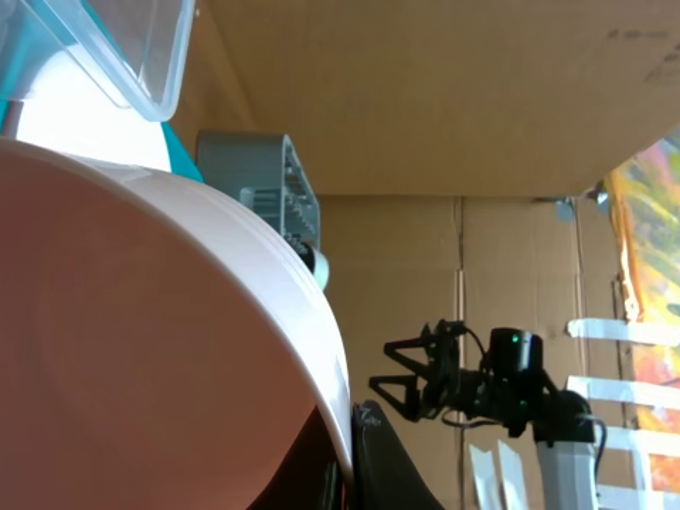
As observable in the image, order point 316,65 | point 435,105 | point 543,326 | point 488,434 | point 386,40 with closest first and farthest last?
point 386,40 < point 316,65 < point 435,105 < point 488,434 < point 543,326

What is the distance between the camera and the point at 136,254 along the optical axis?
0.111m

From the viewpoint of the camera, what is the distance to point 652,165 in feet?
3.890

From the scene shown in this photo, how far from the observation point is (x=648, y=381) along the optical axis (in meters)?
1.091

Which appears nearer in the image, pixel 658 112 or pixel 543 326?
pixel 658 112

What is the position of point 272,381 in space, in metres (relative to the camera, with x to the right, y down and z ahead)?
(-0.018, 0.033, 0.121)

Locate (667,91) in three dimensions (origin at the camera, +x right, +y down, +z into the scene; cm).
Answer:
(53.0, -26.5, 72.7)

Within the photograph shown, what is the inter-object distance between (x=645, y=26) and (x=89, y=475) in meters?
0.751

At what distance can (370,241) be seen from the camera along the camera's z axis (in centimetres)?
118.6

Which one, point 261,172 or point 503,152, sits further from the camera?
point 503,152

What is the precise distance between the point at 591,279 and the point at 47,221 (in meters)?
1.250

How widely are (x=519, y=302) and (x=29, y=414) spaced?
3.762 feet

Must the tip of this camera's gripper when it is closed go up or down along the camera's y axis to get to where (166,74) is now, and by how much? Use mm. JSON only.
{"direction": "up", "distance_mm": 113}

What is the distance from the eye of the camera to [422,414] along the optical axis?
24.95 inches

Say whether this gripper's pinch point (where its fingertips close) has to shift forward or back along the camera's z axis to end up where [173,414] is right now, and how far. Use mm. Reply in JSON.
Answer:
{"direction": "forward", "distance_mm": 29}

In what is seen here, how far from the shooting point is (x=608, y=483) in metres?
1.047

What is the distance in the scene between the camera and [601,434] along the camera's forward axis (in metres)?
0.592

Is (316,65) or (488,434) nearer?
(316,65)

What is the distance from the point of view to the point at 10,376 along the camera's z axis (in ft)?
0.385

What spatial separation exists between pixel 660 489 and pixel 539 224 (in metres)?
0.678

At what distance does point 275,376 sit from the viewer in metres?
0.120

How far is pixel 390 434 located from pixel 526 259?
46.16 inches

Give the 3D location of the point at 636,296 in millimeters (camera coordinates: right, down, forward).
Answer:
(741, 104, 1127)

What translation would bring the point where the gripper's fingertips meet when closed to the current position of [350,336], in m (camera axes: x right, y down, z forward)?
(0.026, 0.168, 1.047)

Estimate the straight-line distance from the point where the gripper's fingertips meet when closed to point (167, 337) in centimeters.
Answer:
5.3

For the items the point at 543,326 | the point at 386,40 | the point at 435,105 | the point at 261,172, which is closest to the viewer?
the point at 261,172

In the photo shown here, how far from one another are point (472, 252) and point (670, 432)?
2.065 feet
